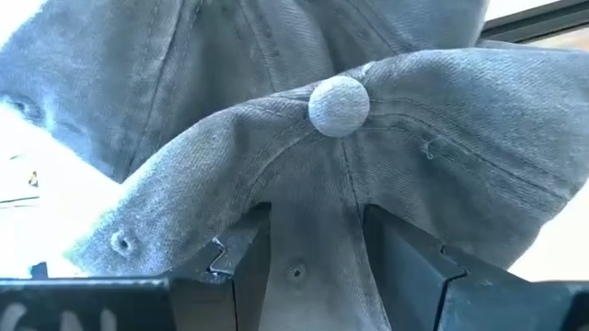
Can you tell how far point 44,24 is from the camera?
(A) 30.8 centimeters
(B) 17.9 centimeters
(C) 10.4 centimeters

C

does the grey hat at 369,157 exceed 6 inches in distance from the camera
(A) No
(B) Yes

A

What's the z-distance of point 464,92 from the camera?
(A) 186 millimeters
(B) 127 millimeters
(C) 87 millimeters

C

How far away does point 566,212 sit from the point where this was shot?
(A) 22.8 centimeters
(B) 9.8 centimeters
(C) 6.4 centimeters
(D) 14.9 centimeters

A

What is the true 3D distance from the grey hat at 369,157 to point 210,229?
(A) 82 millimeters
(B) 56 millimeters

B

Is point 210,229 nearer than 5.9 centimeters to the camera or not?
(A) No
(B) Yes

A

